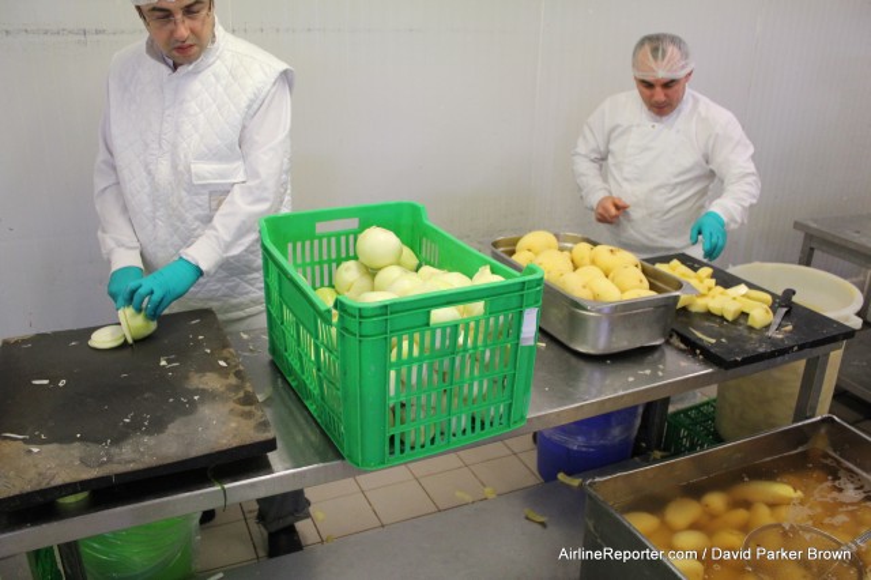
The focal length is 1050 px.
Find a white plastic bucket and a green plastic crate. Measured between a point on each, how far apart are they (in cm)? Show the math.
White plastic bucket: pixel (784, 380), depth ≈ 290.6 cm
Green plastic crate: pixel (366, 338), depth ≈ 186.4 cm
Difference in the image plane ≈ 110.1 cm
Depth difference = 290.6 - 186.4 = 104.2 cm
Total distance = √(difference in the image plane² + depth difference²) = √(110.1² + 104.2²) = 151.6 cm
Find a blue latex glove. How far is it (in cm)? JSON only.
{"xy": [162, 287], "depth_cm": 231.9}
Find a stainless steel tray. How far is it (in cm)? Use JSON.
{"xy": [603, 315], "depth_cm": 228.0}
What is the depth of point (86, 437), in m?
1.93
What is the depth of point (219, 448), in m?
1.92
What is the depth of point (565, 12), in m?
3.77
